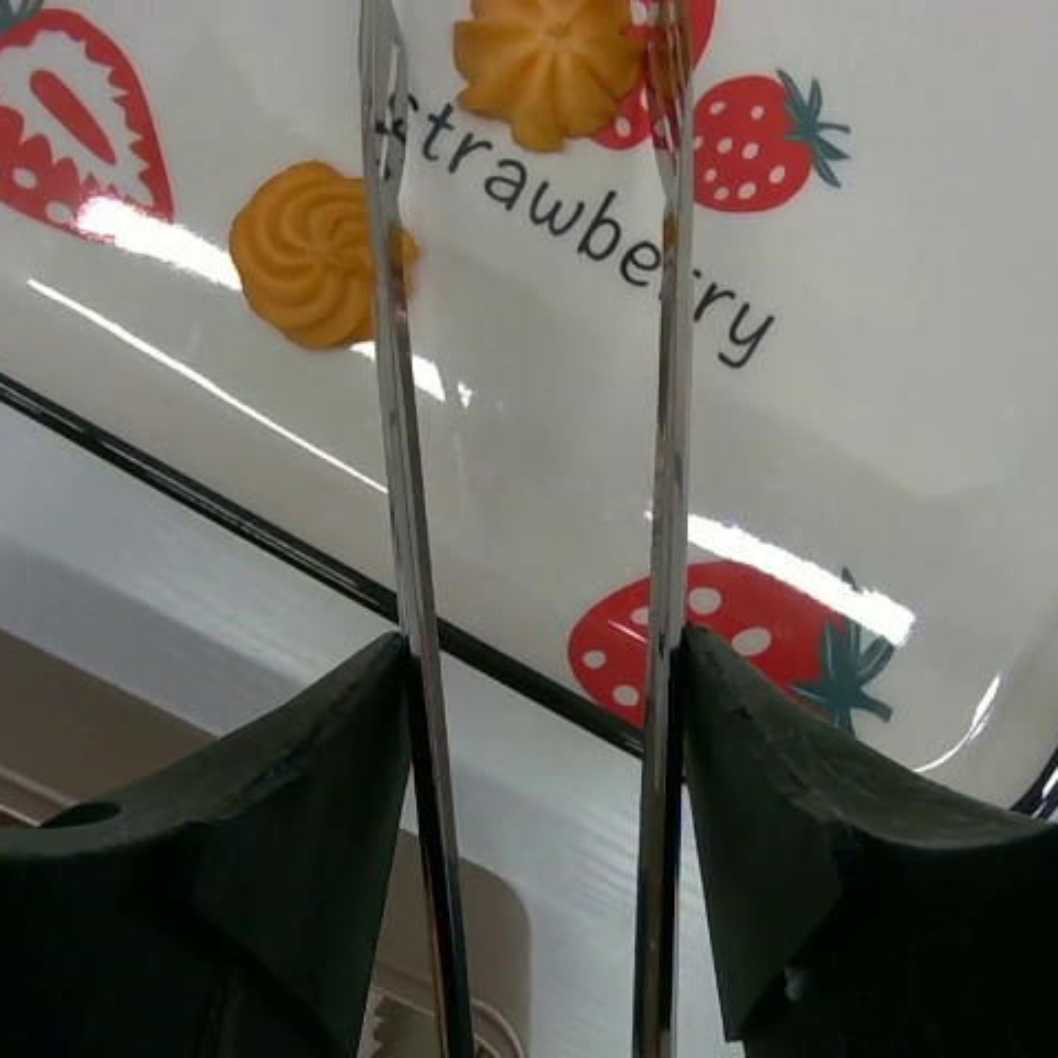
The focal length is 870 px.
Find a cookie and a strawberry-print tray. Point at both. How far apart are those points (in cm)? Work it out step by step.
Cookie: pixel (300, 254), depth ~ 19.7 cm
Strawberry-print tray: pixel (986, 221), depth ~ 21.5 cm
Gap in the image plane ~ 16.5 cm
Depth gap = 21.5 - 19.7 = 1.8 cm
Straight-line distance = sqrt(gap in the image plane**2 + depth gap**2) = sqrt(16.5**2 + 1.8**2) = 16.6 cm
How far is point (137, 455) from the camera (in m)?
0.20
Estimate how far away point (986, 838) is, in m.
0.06
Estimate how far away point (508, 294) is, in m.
0.21
